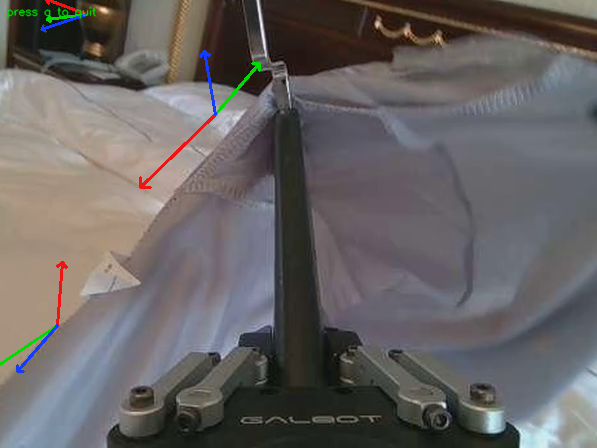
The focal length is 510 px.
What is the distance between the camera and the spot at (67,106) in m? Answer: 1.25 m
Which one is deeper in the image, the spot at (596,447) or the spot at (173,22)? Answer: the spot at (173,22)
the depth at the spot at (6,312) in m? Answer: 0.56 m
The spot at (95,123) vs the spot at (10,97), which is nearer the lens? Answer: the spot at (95,123)
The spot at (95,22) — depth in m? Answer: 2.27 m
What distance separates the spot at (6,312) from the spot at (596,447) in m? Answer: 0.68 m
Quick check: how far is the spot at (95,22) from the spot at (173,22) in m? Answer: 0.35 m
